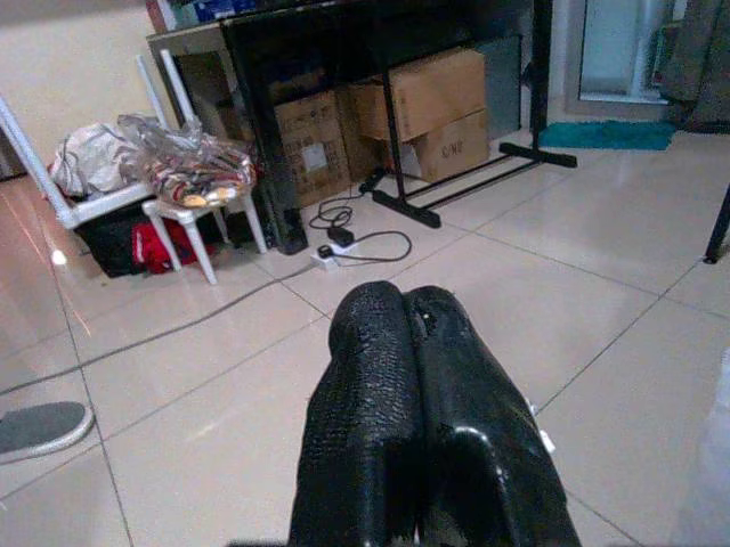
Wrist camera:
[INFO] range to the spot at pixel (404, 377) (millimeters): 64
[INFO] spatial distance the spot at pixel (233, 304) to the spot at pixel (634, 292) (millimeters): 1010
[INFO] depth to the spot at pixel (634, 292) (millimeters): 1065
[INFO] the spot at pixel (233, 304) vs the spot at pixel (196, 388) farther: spot at pixel (233, 304)
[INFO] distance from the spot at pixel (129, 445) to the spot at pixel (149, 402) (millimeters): 107
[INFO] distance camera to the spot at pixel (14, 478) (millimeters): 918
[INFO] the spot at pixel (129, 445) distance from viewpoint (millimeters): 935
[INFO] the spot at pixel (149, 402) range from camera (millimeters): 1023
